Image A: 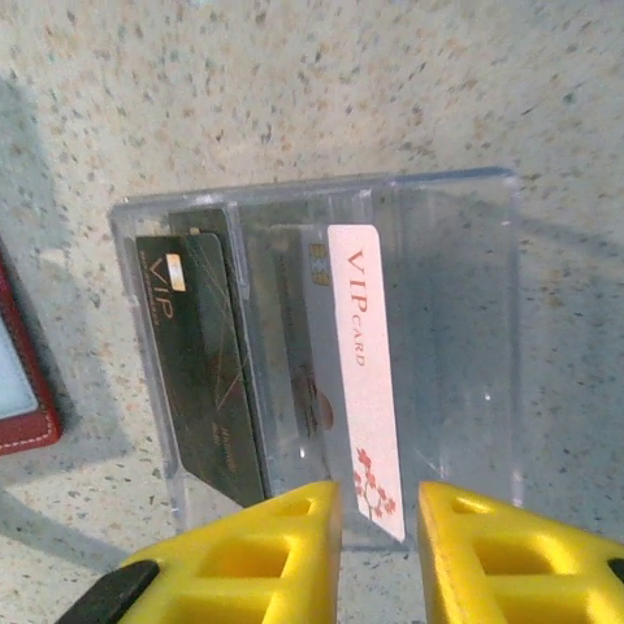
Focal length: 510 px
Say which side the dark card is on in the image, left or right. left
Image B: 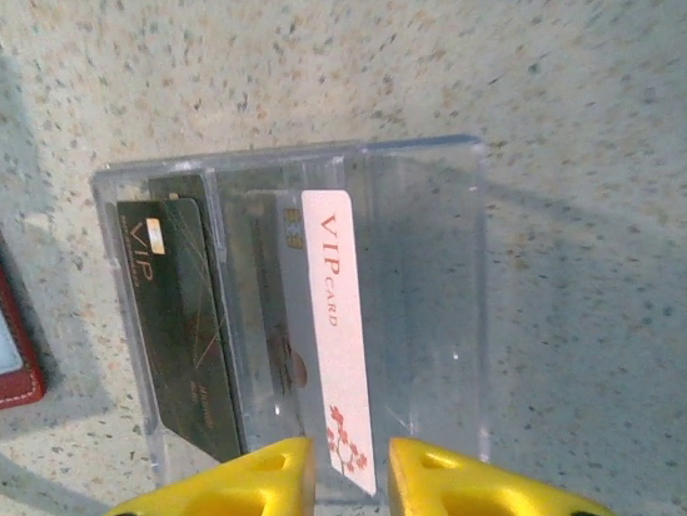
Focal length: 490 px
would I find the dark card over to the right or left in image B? left
